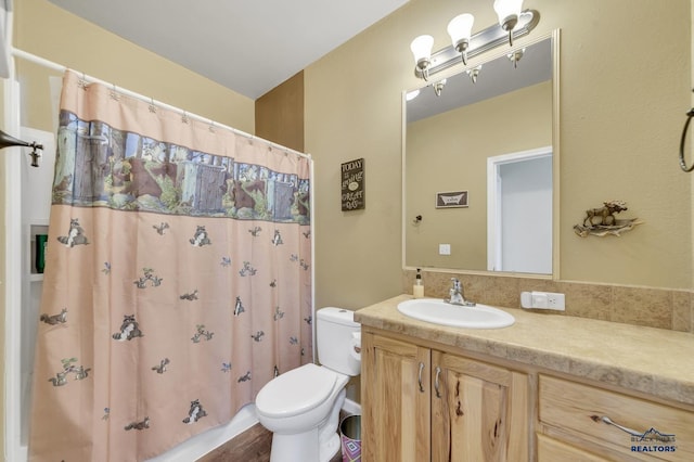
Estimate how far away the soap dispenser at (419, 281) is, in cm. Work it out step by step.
Edge pixels: (418, 267), (418, 298)
Physical size: about 16.8 cm
Size in pixels = 298 - 267 = 31 px
Focal length: about 260 px
Distance from the camera = focal length * physical size / size in pixels = 260 * 16.8 / 31 = 140.9 cm
